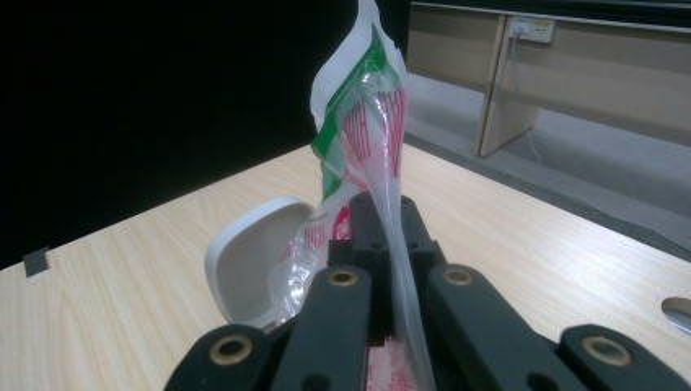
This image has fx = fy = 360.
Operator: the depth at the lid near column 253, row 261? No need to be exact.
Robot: about 20 centimeters
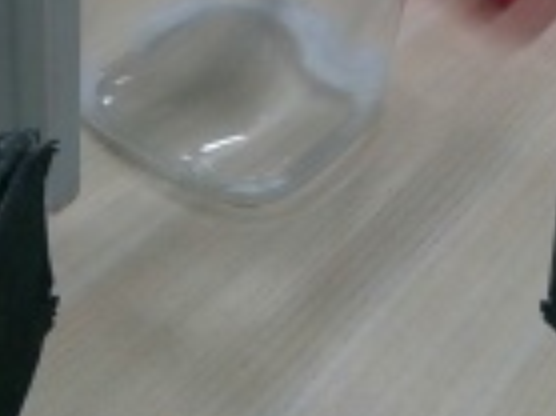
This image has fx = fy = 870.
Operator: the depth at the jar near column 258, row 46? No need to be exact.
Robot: about 25 centimeters
